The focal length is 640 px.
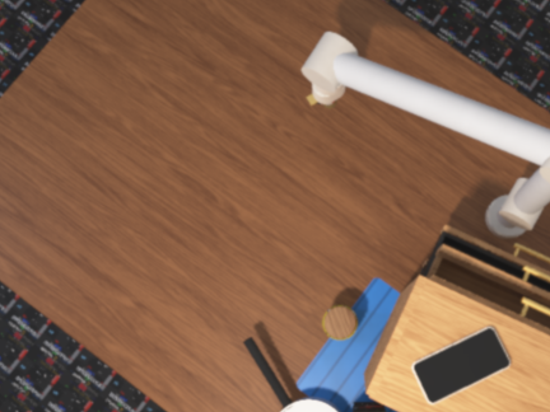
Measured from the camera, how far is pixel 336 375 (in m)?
1.46

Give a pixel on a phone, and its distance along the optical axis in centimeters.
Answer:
(461, 365), 94.9 centimeters

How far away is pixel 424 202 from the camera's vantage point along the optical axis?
59.33 inches

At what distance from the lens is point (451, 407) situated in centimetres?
94.7

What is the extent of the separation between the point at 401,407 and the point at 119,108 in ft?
3.46

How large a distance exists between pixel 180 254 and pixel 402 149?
23.28 inches

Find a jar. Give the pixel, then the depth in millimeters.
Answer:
(340,322), 1346 millimeters

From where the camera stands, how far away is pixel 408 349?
38.30 inches

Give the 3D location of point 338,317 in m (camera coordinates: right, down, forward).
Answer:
(0.135, 0.237, 1.349)

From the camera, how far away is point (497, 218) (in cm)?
144.3

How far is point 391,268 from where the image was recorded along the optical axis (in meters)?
1.49

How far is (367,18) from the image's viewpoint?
5.309 feet

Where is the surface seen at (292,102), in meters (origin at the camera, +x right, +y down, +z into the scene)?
(0.045, -0.257, 1.599)

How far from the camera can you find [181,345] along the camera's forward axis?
4.975 feet
